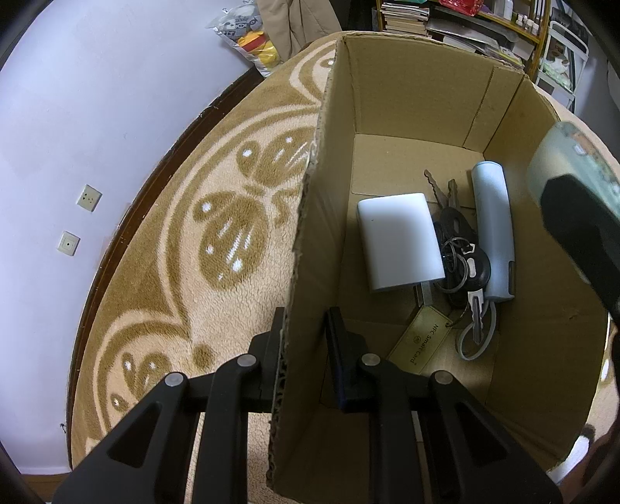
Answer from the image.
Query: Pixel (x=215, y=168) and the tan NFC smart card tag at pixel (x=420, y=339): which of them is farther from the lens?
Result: pixel (x=215, y=168)
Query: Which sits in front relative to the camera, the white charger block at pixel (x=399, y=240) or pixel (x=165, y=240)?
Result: the white charger block at pixel (x=399, y=240)
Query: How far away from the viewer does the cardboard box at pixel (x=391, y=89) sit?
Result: 0.14 m
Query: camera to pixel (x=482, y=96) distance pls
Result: 0.11 m
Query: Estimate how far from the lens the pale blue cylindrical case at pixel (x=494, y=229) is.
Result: 0.13 m
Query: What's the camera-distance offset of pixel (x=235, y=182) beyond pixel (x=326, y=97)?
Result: 0.15 m
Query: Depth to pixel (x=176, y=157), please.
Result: 0.88 m
